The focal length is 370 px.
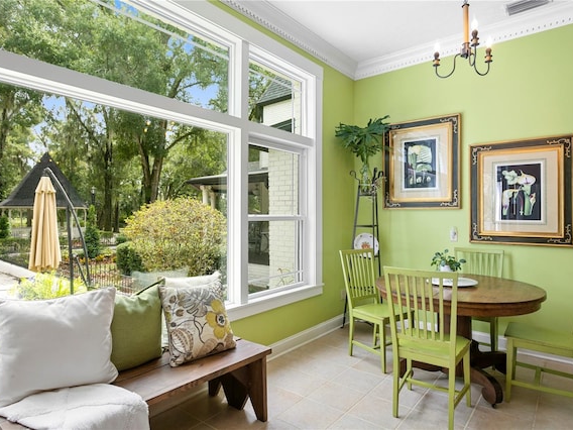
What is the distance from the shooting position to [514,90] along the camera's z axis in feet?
11.2

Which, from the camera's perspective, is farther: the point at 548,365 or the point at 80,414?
the point at 548,365

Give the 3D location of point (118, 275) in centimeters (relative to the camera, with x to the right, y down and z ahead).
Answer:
(-111, 40, 247)

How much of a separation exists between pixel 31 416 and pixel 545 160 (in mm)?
3978

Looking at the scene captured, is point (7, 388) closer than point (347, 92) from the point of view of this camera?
Yes

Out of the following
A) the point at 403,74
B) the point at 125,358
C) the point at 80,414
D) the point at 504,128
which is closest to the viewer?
the point at 80,414

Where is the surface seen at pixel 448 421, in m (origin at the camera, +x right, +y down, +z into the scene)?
(0.98, 1.24, 2.20)

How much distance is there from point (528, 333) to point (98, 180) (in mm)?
3044

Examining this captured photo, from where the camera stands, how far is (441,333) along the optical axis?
2213 mm

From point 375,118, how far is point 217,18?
7.14 ft

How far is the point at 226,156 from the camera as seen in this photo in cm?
311

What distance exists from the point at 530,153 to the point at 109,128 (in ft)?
11.4

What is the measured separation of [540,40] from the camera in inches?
129

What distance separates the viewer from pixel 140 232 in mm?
2575

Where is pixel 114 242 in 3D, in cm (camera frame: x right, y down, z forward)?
(-112, 18, 243)

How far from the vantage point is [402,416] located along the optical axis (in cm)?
234

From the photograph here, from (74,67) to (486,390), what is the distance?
3313 mm

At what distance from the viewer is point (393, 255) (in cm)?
416

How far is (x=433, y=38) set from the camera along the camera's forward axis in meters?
3.73

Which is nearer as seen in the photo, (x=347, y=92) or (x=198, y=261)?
(x=198, y=261)

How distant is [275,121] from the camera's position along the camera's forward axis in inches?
141

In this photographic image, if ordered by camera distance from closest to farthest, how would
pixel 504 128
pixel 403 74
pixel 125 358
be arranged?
pixel 125 358 → pixel 504 128 → pixel 403 74

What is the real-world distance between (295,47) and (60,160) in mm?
2422
